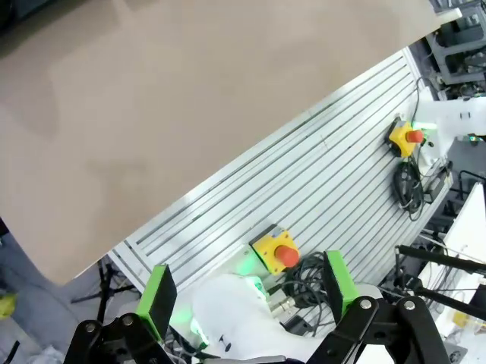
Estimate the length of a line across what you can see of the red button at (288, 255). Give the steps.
True span ~ 5.0 cm
Edges: (278, 246), (296, 263)
Span in pixels = sqrt((296 - 278)**2 + (263 - 246)**2) = 25 px
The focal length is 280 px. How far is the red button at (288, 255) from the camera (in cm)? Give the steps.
Depth = focal length * true span / span in pixels = 280 * 5.0 / 25 = 56.0 cm
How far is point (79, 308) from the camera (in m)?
1.14
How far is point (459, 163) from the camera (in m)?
2.20
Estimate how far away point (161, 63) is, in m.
0.35
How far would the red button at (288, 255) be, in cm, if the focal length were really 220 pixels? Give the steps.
Depth = focal length * true span / span in pixels = 220 * 5.0 / 25 = 44.0 cm
